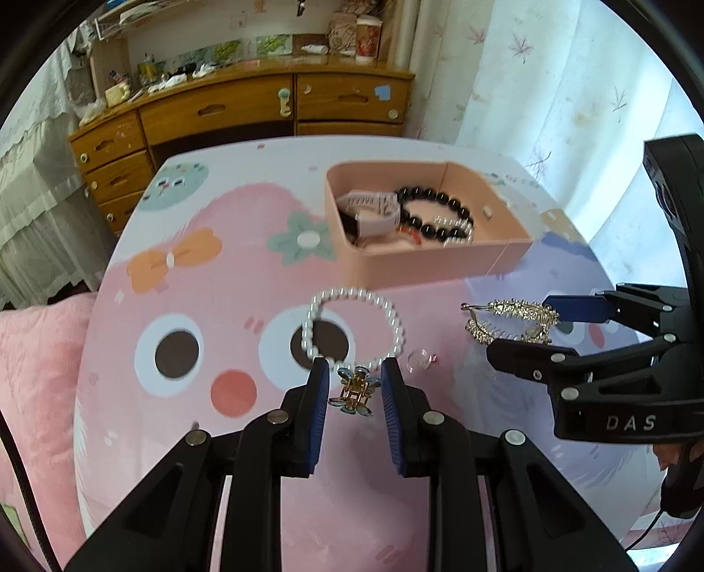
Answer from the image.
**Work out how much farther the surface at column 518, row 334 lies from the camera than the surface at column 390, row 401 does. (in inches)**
4.2 inches

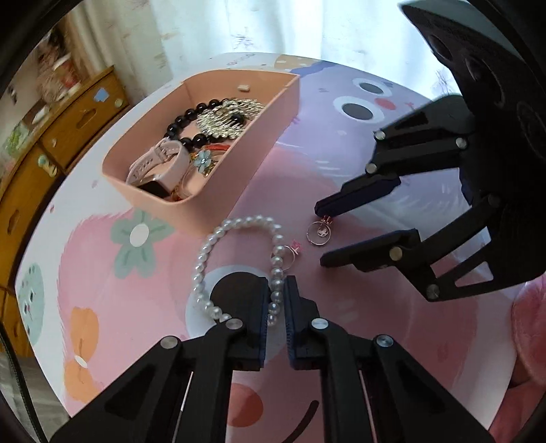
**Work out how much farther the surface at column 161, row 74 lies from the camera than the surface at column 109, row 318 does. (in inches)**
11.0 inches

